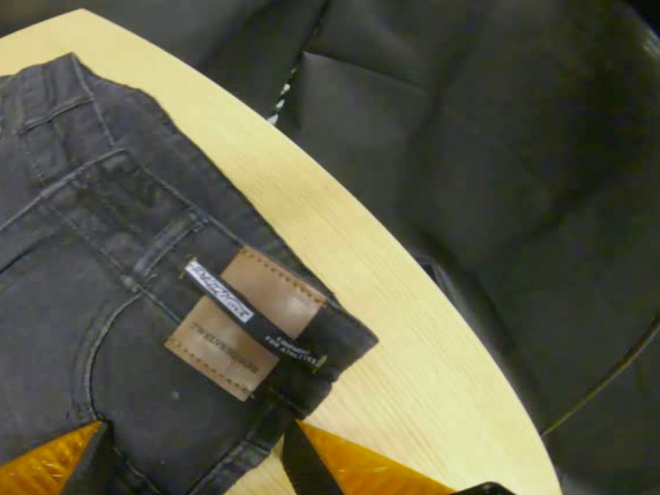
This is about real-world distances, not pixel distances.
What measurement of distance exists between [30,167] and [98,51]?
155 mm

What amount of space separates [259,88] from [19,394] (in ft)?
2.35

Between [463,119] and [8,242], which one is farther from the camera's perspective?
[463,119]

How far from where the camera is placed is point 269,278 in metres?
0.15

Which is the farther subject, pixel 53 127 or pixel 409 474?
pixel 53 127

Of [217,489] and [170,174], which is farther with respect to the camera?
[170,174]

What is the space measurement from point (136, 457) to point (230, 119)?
201 millimetres

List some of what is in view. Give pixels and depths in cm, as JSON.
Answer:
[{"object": "jeans", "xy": [4, 308], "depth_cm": 10.3}, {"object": "white strip label", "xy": [247, 314], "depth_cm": 13.7}]

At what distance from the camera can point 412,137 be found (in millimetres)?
765

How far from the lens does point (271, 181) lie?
184 mm

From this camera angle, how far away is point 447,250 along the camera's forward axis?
0.98 meters

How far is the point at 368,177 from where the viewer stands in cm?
88.7

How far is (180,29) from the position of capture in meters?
0.40

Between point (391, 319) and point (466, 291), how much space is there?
97.8cm

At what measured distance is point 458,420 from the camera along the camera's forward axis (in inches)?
6.09

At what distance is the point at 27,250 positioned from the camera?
0.12 m

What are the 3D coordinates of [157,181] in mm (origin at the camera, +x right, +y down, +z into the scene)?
(-77, -36, 155)

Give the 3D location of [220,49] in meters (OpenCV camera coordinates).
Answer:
(-0.134, -0.353, 0.484)
